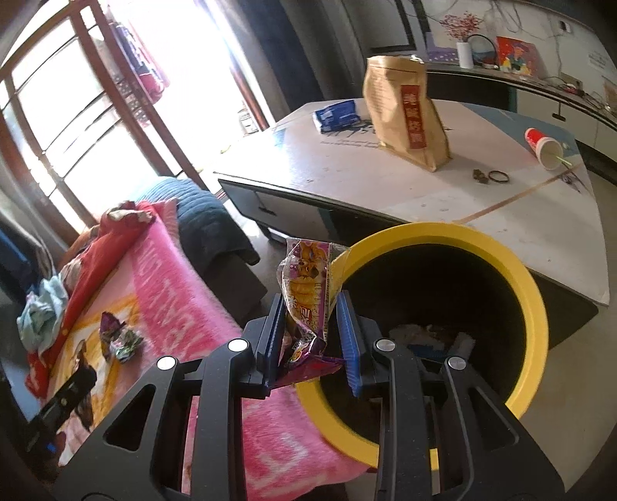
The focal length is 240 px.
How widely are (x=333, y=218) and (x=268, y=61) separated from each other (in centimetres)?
145.9

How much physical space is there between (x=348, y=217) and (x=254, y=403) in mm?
417

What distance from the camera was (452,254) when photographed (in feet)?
0.840

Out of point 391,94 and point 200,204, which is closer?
point 391,94

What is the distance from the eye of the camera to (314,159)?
66.9cm

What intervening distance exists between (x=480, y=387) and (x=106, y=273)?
2.136ft

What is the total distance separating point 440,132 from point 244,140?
8.827 feet

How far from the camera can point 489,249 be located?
216 mm

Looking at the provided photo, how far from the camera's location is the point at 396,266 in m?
0.296

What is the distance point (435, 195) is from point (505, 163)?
0.231m

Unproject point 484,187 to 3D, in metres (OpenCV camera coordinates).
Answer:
(0.356, -0.116, 0.373)

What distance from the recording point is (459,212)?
365 millimetres

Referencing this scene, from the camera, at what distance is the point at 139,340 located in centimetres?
23.5

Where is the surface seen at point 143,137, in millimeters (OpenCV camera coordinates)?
(-1077, -709, 1158)

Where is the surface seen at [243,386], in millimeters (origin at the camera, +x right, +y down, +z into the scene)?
(-21, 46, 66)

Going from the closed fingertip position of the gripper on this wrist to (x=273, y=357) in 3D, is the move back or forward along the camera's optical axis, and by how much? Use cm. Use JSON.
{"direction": "back", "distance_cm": 4.8}

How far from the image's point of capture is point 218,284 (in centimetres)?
71.1

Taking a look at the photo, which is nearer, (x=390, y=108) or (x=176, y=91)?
(x=390, y=108)

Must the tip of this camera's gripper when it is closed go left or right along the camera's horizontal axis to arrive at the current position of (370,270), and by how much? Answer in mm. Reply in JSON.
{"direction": "right", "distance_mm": 76}

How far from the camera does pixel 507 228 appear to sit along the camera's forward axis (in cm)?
30.2

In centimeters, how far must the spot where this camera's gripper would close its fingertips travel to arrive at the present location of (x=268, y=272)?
95.1

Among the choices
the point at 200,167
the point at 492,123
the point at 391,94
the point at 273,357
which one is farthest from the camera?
the point at 200,167

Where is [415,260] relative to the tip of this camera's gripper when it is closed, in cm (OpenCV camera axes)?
(13.8, -1.7, 15.7)

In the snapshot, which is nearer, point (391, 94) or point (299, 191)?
point (391, 94)

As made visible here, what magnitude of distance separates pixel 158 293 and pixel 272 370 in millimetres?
300

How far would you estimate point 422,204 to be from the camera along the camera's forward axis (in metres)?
0.410

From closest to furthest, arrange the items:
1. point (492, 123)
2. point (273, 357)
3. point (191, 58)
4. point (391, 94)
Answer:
point (273, 357)
point (391, 94)
point (492, 123)
point (191, 58)
